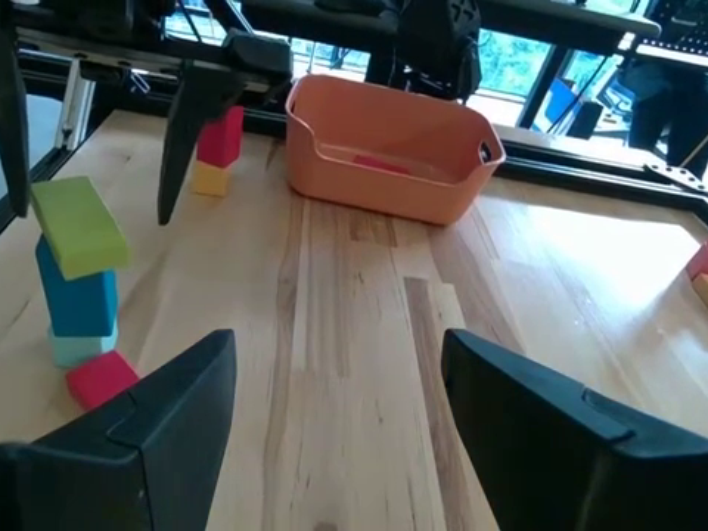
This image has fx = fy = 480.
Q1. If a vertical line through the gripper splits the frame and I delete the piece holding the lime-green bar, is it the right or left piece that gets deleted?
A1. Left.

Q2. If I flick the red block at (105, 376) sideways toward whichever left-or-right border of the image is farthest, does it go right or left?
A2. Right.

Q3. Measuring the gap starting at the gripper and ending at the lime-green bar, which direction would the ruler point, from the camera's view, right or left?
A3. Left.

